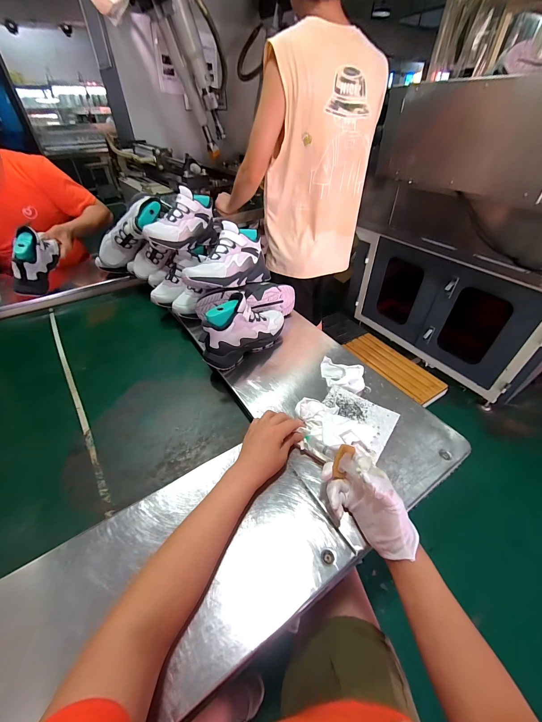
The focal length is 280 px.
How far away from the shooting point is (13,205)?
0.987 m

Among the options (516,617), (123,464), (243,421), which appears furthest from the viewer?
(516,617)

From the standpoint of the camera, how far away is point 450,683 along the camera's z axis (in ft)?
0.937

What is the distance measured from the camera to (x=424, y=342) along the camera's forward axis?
5.252ft

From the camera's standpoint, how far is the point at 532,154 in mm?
971

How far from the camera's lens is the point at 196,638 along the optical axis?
0.314 m

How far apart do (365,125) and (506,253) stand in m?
0.808

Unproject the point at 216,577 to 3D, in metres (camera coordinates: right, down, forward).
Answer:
(-0.069, 0.275, 0.355)

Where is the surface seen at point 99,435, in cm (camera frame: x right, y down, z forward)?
(-33.3, 14.5, 54.6)

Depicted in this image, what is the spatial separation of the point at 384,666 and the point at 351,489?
0.901 feet

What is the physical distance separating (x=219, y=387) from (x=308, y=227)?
25.12 inches

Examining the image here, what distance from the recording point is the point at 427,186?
1.154 metres

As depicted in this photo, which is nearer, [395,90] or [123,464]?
[123,464]

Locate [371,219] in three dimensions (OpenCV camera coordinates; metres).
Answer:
(0.583, -0.821, 1.621)

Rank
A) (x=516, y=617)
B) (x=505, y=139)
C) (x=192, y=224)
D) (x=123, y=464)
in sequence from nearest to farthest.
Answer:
(x=123, y=464), (x=192, y=224), (x=505, y=139), (x=516, y=617)

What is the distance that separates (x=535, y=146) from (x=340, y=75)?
766 millimetres

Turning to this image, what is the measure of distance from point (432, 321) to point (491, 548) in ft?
4.054

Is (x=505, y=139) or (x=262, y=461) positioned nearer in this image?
(x=262, y=461)

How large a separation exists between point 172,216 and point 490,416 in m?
1.747

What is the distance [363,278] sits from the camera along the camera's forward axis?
177.9 centimetres

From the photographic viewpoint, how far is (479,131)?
997mm

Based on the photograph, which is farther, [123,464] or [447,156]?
[447,156]

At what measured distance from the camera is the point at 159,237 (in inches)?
28.71
